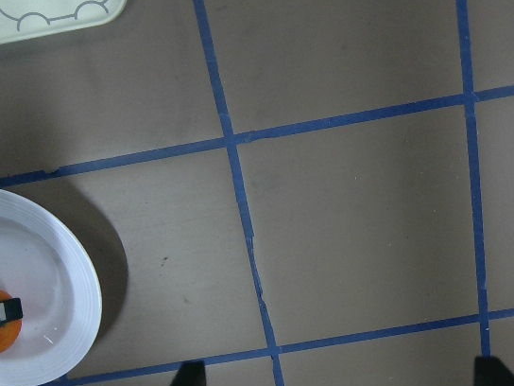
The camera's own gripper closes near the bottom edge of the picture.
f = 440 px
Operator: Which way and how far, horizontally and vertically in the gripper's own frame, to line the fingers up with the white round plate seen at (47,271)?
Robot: Left: 11.2 inches, down: 1.3 inches.
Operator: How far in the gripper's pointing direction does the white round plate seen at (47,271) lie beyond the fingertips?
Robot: Approximately 11.8 inches.
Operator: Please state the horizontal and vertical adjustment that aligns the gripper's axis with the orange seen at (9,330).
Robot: Left: 12.2 inches, down: 3.5 inches.
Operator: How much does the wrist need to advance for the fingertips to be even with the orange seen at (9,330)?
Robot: Approximately 10.7 inches.
